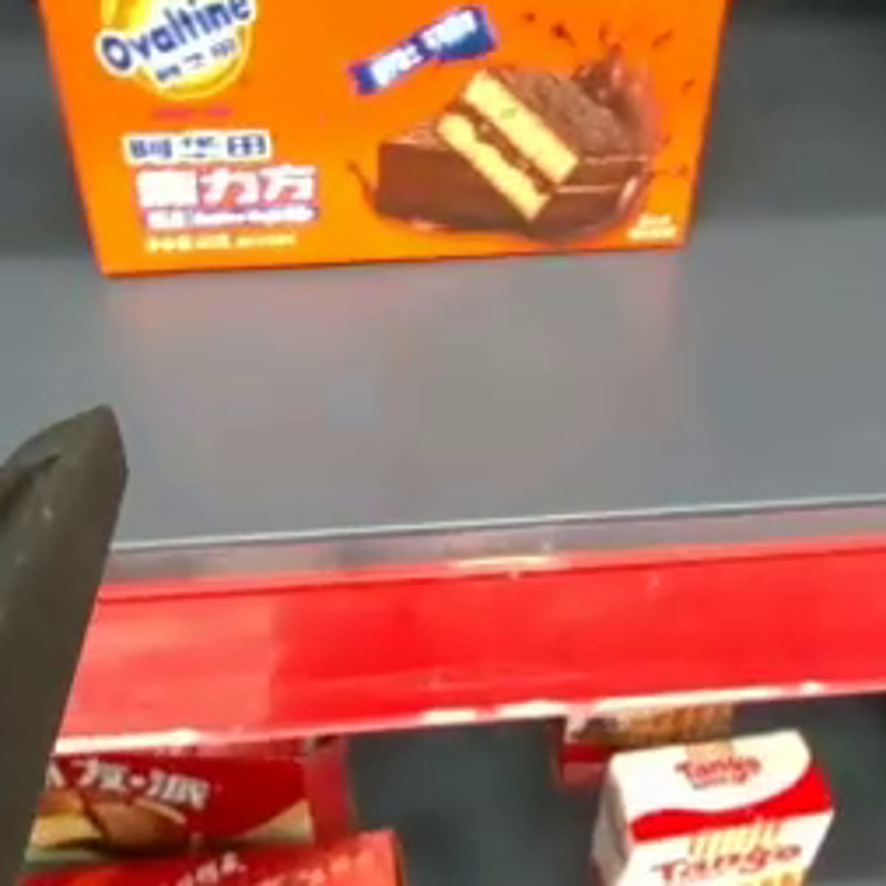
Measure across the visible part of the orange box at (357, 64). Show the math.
Real size ≈ 18.0 cm
Opposite edges: (54, 64), (716, 64)
Size in the image = 716 - 54 = 662 px
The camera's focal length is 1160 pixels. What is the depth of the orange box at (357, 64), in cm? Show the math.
Distance from the camera = focal length · real size / size in the image = 1160 · 18.0 / 662 = 31.5 cm
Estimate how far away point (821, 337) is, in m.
0.334
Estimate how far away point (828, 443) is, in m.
0.299
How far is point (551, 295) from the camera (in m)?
0.347
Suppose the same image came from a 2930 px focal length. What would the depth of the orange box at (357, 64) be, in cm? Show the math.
Distance from the camera = focal length · real size / size in the image = 2930 · 18.0 / 662 = 79.7 cm
